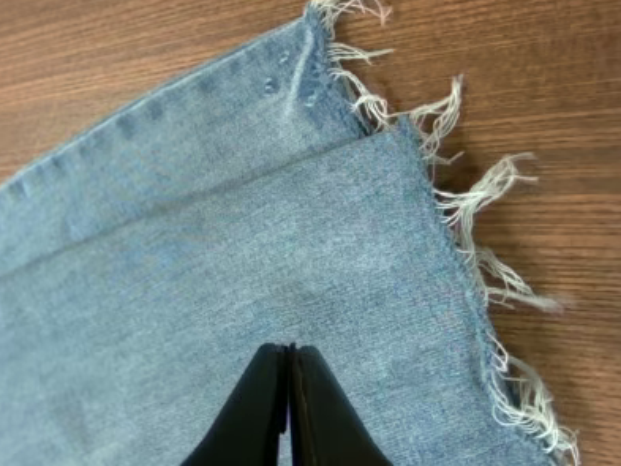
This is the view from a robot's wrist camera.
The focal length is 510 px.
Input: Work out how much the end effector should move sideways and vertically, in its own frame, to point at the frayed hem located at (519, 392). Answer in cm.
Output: Right by 7.2 centimeters; down by 5.5 centimeters
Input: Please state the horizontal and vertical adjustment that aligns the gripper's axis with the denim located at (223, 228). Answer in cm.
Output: Left by 2.6 centimeters; down by 3.1 centimeters
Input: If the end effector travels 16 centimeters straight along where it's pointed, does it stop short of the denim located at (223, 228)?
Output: No
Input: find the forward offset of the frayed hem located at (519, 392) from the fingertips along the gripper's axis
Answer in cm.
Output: ~4.6 centimeters
